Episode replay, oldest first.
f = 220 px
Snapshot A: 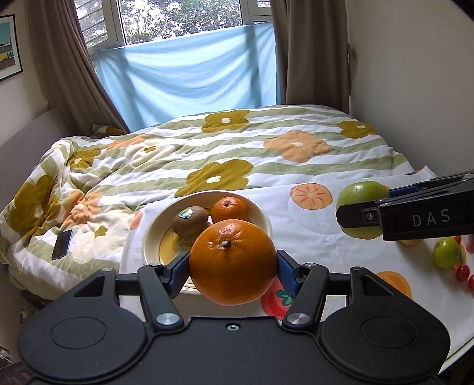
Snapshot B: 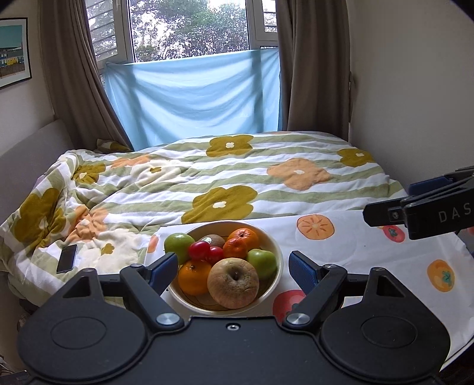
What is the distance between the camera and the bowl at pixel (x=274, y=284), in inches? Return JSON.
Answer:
{"answer_in": 12.1}
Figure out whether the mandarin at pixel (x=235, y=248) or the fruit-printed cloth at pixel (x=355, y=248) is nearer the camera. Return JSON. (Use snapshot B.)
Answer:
{"answer": "mandarin"}
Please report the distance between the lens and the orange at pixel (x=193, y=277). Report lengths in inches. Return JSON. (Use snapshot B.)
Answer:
{"answer_in": 12.2}
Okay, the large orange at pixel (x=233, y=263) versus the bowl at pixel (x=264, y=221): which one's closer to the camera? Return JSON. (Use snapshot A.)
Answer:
{"answer": "large orange"}
